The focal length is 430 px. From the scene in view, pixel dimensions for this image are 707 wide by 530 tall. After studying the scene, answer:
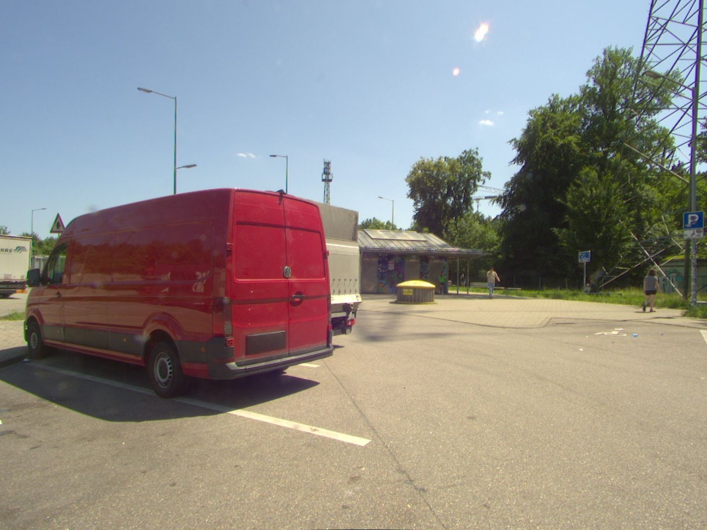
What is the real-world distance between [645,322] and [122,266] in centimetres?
1514

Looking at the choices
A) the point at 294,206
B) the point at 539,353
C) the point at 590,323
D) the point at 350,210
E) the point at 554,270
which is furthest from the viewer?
the point at 554,270

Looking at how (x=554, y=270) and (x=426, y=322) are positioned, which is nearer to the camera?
(x=426, y=322)

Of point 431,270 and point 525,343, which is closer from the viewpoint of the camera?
point 525,343

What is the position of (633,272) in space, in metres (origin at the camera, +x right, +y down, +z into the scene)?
(30.92, 0.81, 47.40)

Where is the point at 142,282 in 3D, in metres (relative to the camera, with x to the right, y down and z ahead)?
(-2.80, 0.22, 5.81)

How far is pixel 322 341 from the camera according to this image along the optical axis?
19.8ft

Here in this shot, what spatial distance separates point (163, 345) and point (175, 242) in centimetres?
126

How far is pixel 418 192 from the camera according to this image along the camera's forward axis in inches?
2687

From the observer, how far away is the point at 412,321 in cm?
1458

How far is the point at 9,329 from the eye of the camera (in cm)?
1123

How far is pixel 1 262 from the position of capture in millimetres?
28112

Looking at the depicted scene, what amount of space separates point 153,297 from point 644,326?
44.8ft

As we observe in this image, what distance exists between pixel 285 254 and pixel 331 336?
4.70 ft

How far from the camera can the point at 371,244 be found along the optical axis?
28712 mm

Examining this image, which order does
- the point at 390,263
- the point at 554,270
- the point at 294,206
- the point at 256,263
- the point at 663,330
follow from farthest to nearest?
the point at 554,270 > the point at 390,263 > the point at 663,330 > the point at 294,206 > the point at 256,263

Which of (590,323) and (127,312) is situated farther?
(590,323)

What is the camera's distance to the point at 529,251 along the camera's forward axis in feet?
179

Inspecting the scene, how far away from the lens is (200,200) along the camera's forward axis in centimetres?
530

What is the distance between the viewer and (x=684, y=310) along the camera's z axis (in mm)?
18394

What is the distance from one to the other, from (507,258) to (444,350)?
49986mm

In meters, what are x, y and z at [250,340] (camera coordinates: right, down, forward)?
(-1.20, 0.85, 5.06)

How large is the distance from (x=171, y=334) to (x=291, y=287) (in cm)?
155
